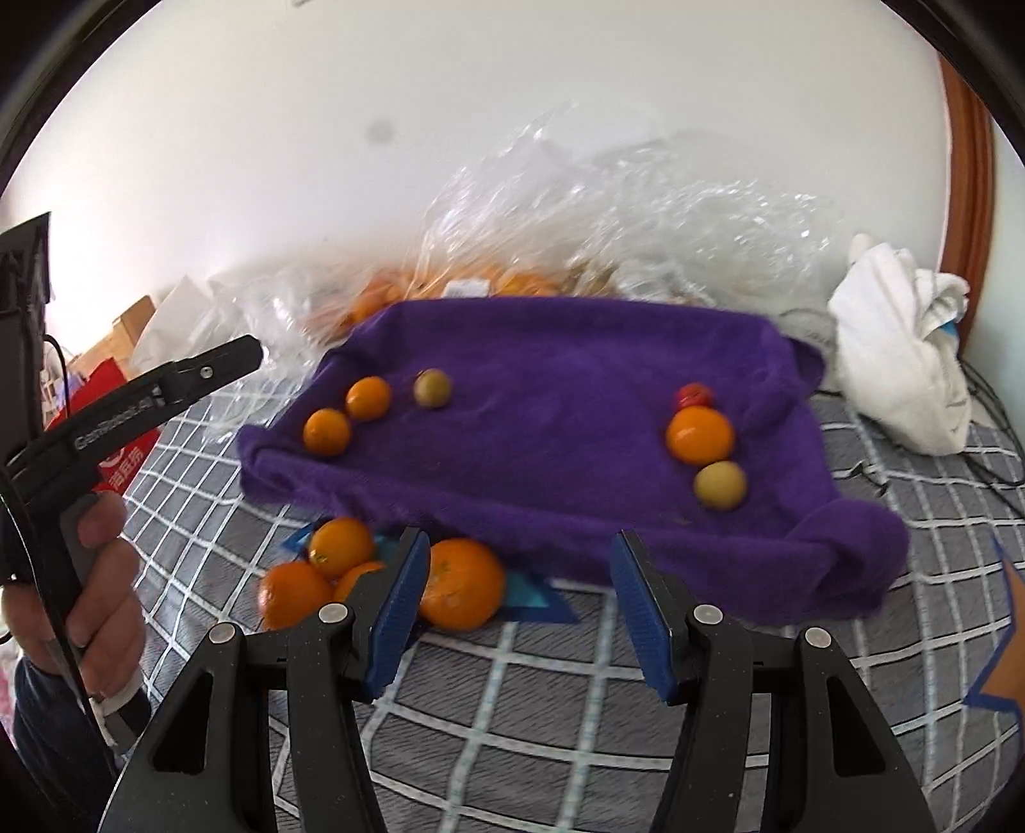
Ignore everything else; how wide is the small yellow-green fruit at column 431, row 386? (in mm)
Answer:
~27 millimeters
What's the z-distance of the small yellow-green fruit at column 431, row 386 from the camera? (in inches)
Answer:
~10.3 inches
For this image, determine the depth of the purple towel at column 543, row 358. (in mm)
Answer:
~300 millimeters
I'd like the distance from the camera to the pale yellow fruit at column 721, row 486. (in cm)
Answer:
~17.4 centimeters
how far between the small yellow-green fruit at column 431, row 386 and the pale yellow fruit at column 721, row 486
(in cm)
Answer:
~18.9 centimeters
